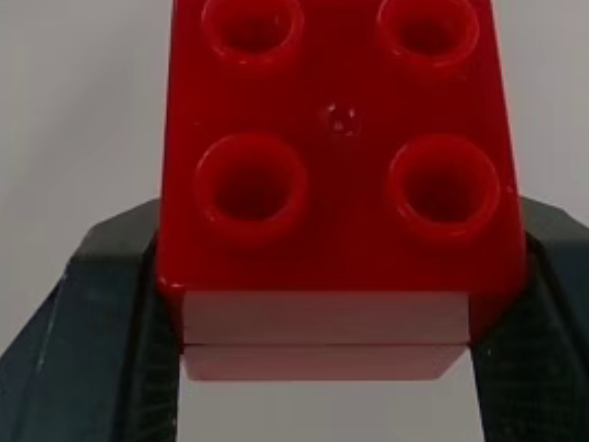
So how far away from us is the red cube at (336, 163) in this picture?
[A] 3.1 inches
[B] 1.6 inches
[A] 3.1 inches
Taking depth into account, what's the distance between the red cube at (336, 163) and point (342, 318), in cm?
1.4 centimetres
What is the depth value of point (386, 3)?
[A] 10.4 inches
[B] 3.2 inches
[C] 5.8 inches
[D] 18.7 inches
[B] 3.2 inches
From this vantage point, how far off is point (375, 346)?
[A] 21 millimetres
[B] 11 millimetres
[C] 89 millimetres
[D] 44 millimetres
[C] 89 millimetres
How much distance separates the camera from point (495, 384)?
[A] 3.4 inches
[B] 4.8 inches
[A] 3.4 inches
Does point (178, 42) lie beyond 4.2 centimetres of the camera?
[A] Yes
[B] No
[A] Yes
